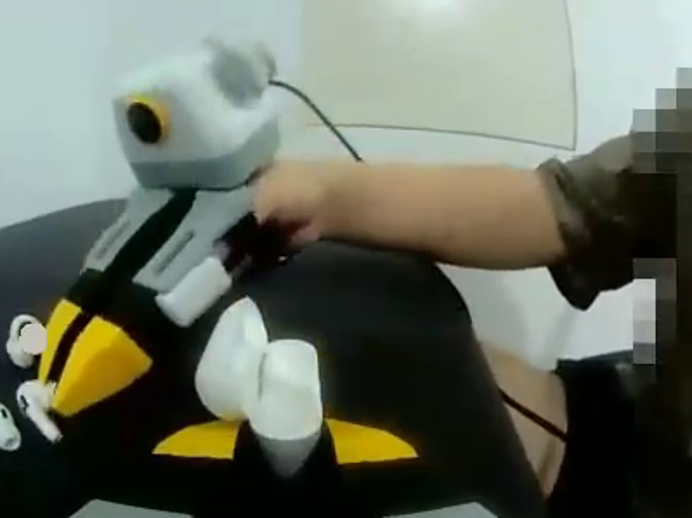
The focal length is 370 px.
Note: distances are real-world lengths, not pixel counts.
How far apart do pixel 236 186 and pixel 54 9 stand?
2.479ft

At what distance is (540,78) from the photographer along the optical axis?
61.1cm

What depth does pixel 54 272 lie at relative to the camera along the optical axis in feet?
0.875

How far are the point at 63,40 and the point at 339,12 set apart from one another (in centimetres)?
57.9

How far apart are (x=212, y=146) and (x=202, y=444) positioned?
122mm

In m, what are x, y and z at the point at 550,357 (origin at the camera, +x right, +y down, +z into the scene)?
(0.520, 0.243, 0.794)

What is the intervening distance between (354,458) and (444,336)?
5.48 inches

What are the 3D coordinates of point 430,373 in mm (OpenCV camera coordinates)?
(44, 57, 175)

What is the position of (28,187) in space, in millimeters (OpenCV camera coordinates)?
(-596, -136, 495)

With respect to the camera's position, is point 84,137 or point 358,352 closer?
point 358,352

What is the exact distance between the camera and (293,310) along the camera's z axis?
9.35 inches

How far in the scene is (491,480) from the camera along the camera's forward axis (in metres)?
0.107

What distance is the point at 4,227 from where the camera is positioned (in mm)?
437

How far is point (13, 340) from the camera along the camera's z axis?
13.0 centimetres

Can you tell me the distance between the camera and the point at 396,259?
14.03 inches

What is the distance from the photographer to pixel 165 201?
0.577ft

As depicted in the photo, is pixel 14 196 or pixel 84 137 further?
pixel 84 137

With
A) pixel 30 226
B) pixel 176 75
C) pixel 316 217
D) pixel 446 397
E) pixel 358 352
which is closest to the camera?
pixel 176 75

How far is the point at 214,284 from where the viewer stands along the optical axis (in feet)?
0.480

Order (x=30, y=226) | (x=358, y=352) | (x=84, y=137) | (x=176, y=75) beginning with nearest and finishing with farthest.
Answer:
(x=176, y=75) → (x=358, y=352) → (x=30, y=226) → (x=84, y=137)

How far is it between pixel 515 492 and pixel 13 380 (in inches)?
9.11

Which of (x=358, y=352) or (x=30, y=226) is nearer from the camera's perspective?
(x=358, y=352)
